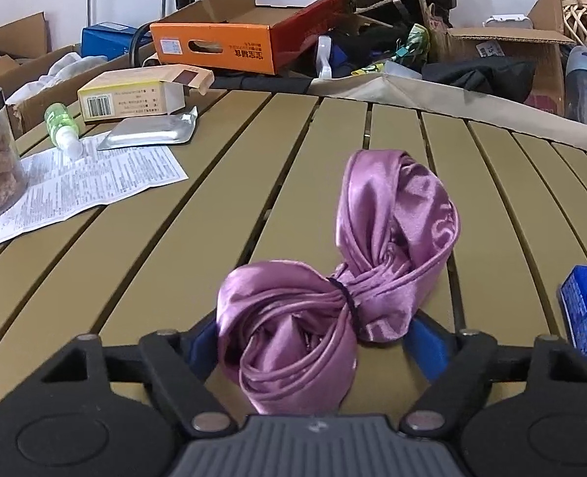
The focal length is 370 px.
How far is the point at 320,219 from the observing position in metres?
0.239

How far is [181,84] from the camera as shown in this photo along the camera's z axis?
0.363 metres

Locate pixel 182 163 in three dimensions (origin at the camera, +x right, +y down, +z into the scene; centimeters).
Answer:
(-9.4, -6.2, 29.3)

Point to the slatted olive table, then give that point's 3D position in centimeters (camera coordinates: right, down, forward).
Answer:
(234,163), at (-4.9, -6.2, 29.4)

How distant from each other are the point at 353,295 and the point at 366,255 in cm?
1.7

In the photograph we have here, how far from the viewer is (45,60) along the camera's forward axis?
0.825 meters

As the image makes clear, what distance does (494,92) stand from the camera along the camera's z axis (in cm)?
40.6

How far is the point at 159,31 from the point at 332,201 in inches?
17.33

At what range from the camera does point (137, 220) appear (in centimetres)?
23.3

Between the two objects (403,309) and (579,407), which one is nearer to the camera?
(579,407)

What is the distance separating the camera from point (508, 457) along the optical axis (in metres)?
0.045

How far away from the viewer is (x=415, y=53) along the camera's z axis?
0.509m

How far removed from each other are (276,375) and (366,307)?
4.4cm

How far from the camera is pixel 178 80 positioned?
352mm

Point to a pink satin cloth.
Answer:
(347, 270)

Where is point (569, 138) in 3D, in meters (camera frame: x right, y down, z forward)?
(0.384, -0.138, 0.391)

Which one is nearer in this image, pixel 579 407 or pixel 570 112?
pixel 579 407

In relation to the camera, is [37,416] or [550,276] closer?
[37,416]

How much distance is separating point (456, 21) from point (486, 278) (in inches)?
29.27
